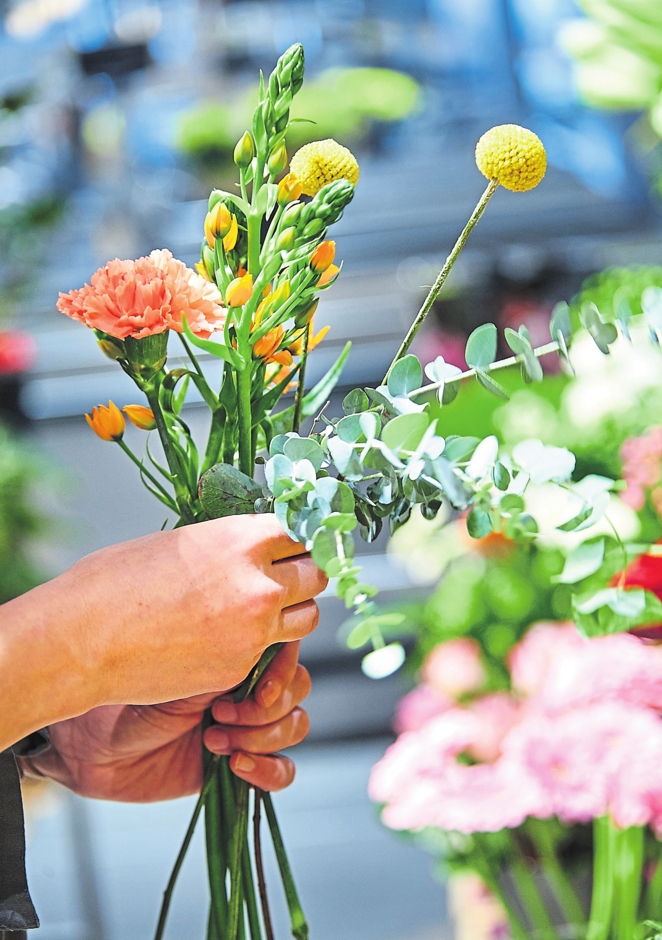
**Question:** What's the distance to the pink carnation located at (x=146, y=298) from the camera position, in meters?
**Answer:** Roughly 0.457 m

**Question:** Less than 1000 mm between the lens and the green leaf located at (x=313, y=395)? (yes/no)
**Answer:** Yes

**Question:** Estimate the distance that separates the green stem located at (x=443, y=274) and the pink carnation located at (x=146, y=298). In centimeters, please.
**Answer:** Roughly 11.5 cm

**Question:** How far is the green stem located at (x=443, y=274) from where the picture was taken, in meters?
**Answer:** Roughly 0.466 m

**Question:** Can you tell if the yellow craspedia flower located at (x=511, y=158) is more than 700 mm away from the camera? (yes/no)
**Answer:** No

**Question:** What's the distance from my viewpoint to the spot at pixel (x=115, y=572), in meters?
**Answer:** Roughly 0.463 m

